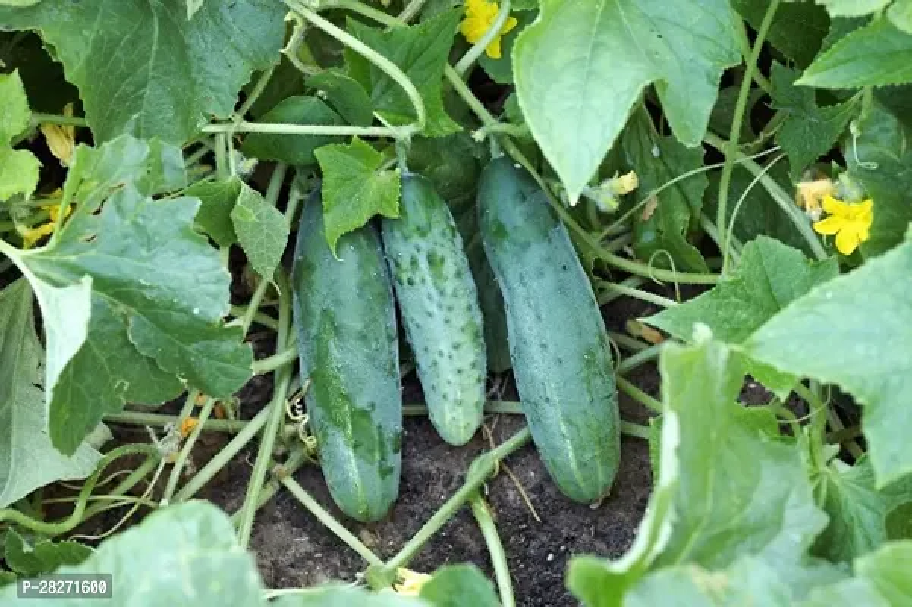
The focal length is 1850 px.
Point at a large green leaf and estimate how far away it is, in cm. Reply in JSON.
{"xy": [750, 299], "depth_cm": 78.2}
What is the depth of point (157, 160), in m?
0.79
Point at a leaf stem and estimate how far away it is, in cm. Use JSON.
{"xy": [456, 500], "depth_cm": 88.6}
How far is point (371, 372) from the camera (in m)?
0.87
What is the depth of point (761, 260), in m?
0.78
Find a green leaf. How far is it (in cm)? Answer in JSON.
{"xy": [721, 474], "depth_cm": 69.0}
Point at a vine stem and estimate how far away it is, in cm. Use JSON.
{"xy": [272, 418], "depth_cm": 89.9}
